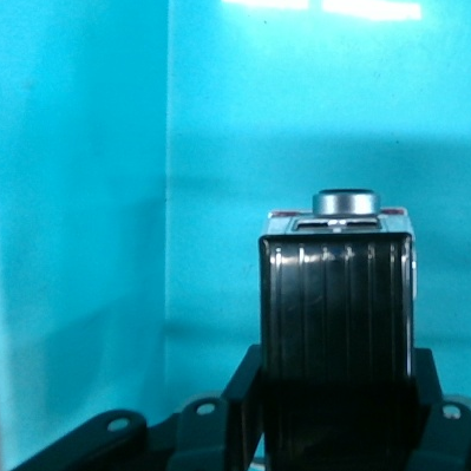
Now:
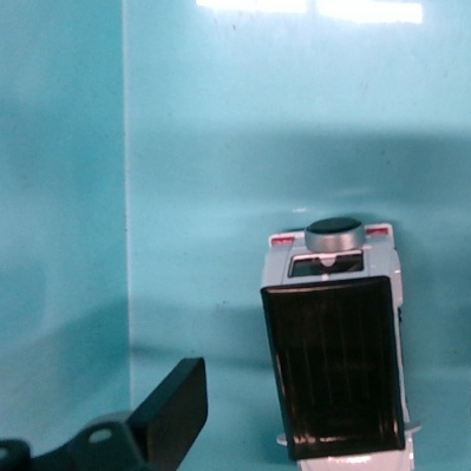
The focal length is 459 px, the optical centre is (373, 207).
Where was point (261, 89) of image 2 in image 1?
[287, 76]
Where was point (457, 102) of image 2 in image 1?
[458, 89]
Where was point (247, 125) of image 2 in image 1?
[274, 108]
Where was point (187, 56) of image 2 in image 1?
[223, 46]
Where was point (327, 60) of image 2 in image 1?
[345, 51]
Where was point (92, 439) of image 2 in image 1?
on the gripper
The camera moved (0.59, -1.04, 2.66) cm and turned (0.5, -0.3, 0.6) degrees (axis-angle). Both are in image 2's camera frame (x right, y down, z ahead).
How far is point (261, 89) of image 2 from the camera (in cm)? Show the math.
Match in image 1: (287, 76)
Lens distortion: small
Without the rotation = (287, 76) rotated by (-0.5, 0.3, -0.6) degrees = (288, 81)
Parallax in x = 288 − 261 = 27 px
Pixels from centre = 288 − 373 = -85 px
Depth = (focal length × move right − pixels from centre × move ahead) / parallax = (459 × 0.59 − (-85) × 2.66) / 27 = (270.81 − (-226.1)) / 27 = 496.91 / 27 = 18.4 cm
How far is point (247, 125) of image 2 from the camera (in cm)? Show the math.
Match in image 1: (274, 108)
Lens distortion: small
Without the rotation = (274, 108) rotated by (-0.5, 0.3, -0.6) degrees = (276, 113)
Parallax in x = 276 − 247 = 29 px
Pixels from centre = 276 − 373 = -97 px
Depth = (focal length × move right − pixels from centre × move ahead) / parallax = (459 × 0.59 − (-97) × 2.66) / 29 = (270.81 − (-258.02)) / 29 = 528.83 / 29 = 18.2 cm
